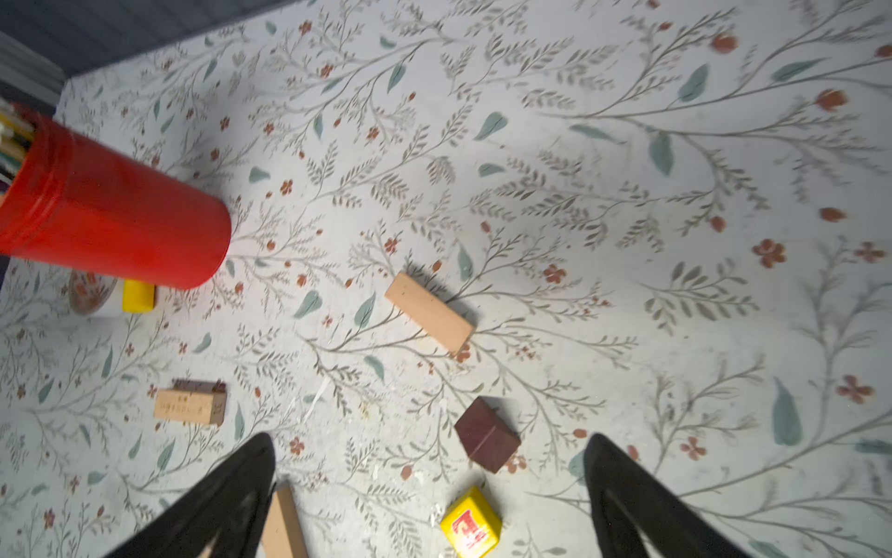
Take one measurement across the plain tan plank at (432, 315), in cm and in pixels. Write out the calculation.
Physical span ≈ 7.4 cm
Edge pixels: (393, 282), (465, 342)
Span in the image = √((465 − 393)² + (342 − 282)²) = 94 px
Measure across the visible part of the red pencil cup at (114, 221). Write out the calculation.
Physical span ≈ 9.7 cm
Edge pixels: (99, 273), (134, 160)
Span in the image = √((134 − 99)² + (273 − 160)²) = 118 px
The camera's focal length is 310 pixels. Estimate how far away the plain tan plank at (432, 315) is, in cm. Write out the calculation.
Distance from the camera = focal length × physical span ÷ span in the image = 310 × 7.4 ÷ 94 = 24.4 cm
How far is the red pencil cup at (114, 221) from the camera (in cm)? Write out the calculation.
Distance from the camera = focal length × physical span ÷ span in the image = 310 × 9.7 ÷ 118 = 25.5 cm
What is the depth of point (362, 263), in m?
0.29
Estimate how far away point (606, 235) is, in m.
0.23
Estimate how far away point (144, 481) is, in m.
0.31
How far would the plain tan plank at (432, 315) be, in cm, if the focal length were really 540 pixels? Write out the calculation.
Distance from the camera = focal length × physical span ÷ span in the image = 540 × 7.4 ÷ 94 = 42.5 cm
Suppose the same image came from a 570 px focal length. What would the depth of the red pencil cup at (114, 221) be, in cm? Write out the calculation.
Distance from the camera = focal length × physical span ÷ span in the image = 570 × 9.7 ÷ 118 = 46.9 cm
